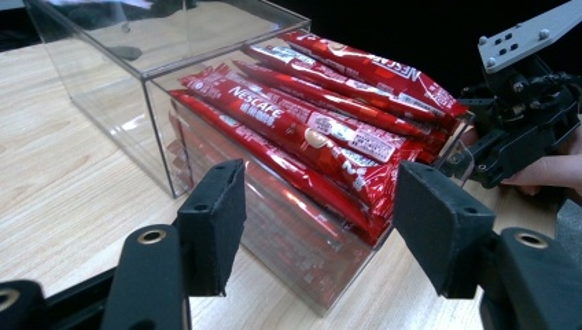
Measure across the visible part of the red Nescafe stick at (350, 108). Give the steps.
True size ≈ 13.4 cm
Edge pixels: (233, 62), (421, 136)
Size in the image = √((421 - 233)² + (136 - 62)²) = 202 px
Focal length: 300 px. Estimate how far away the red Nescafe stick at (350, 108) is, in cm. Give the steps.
Depth = focal length · true size / size in the image = 300 · 13.4 / 202 = 19.9 cm
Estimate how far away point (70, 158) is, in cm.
25.8
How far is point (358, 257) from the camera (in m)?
0.14
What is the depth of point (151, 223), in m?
0.22
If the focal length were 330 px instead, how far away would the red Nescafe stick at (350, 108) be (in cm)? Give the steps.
Depth = focal length · true size / size in the image = 330 · 13.4 / 202 = 21.9 cm
